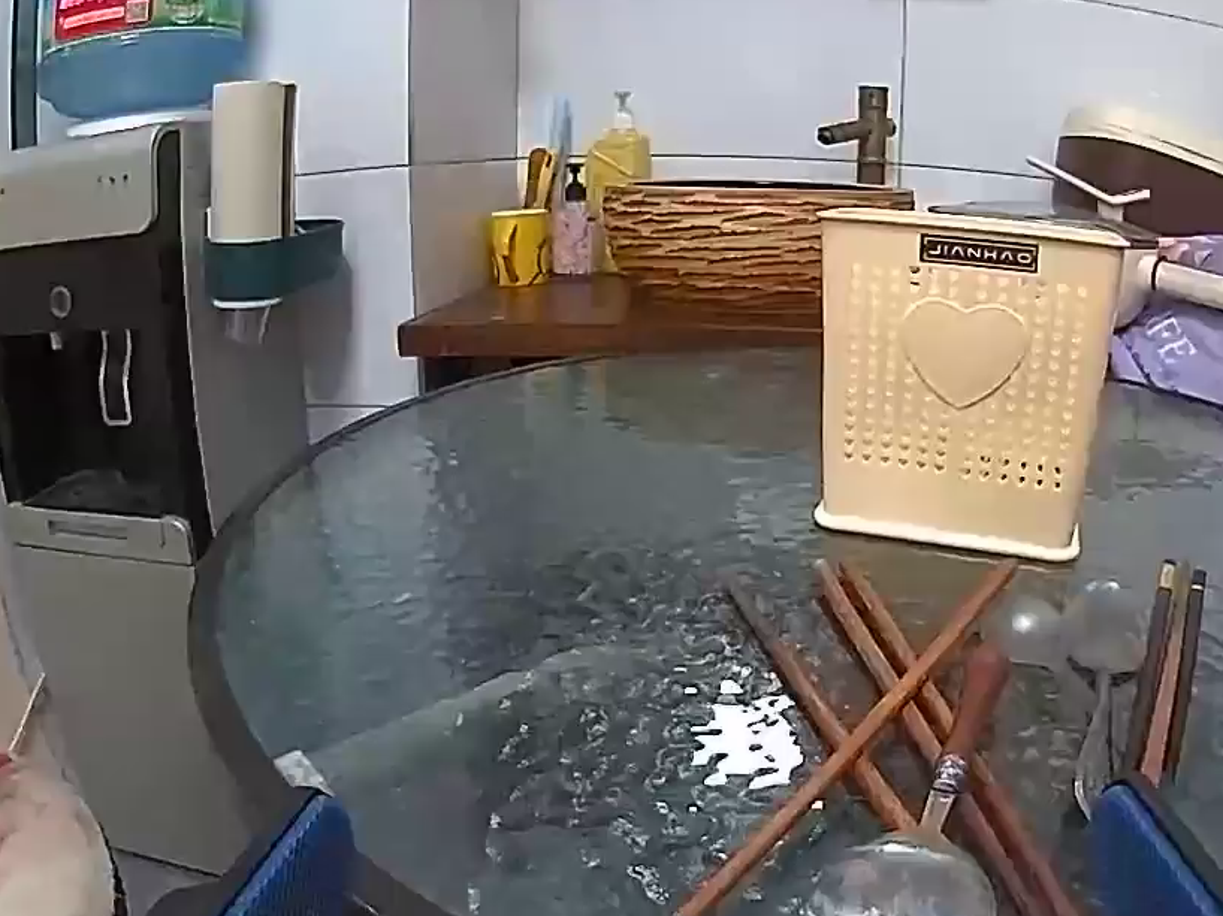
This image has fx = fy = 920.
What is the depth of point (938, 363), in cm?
40.5
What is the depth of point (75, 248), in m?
0.741
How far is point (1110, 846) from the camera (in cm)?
10.3
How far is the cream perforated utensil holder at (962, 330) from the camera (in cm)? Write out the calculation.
True size ≈ 13.0 cm
Edges: (824, 360), (1099, 398)
Size in pixels = √((1099 - 824)² + (398 - 360)²) = 278 px
Depth = focal length × true size / size in pixels = 920 × 13.0 / 278 = 43.0 cm
